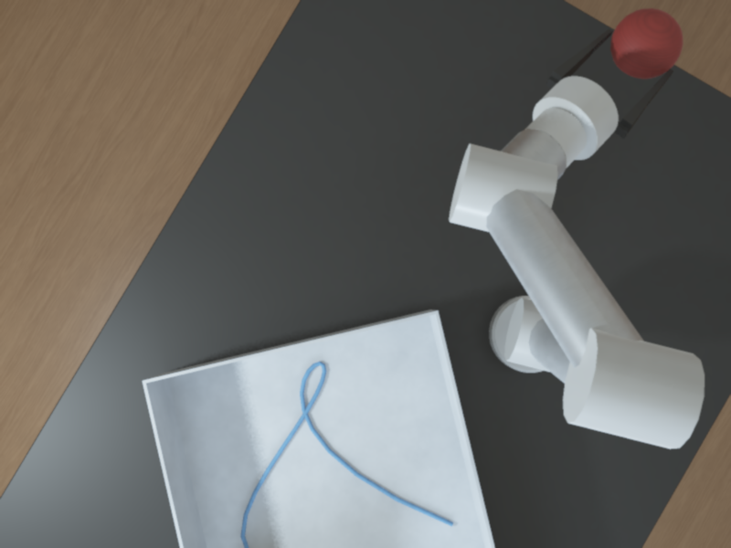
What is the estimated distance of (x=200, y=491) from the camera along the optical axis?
1.182 metres

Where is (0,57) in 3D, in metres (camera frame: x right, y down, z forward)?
(-0.951, -0.563, 2.120)

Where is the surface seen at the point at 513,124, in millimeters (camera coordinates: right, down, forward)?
(219, -221, 1203)

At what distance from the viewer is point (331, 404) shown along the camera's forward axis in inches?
46.72

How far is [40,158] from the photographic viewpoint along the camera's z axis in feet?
6.928

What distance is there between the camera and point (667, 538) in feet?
6.824

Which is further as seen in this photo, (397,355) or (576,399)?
(397,355)

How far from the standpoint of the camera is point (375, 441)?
1.185 metres

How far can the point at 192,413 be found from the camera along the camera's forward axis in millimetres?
1186

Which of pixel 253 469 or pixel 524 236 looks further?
pixel 253 469

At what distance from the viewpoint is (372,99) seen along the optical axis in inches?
47.42

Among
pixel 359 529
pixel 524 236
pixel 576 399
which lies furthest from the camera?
pixel 359 529

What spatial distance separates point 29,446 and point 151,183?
29.26 inches

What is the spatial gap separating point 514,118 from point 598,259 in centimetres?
24.2

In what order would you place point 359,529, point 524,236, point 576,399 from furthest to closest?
point 359,529 → point 524,236 → point 576,399

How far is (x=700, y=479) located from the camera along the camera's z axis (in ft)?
6.841

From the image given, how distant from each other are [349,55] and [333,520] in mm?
682

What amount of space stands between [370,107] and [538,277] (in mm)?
537

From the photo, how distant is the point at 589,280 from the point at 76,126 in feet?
5.646

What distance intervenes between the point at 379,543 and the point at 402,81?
0.677m

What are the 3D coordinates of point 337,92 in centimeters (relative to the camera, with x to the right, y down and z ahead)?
(-4.1, -26.8, 120.5)

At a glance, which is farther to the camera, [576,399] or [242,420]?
[242,420]

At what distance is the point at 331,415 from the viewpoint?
1186 millimetres
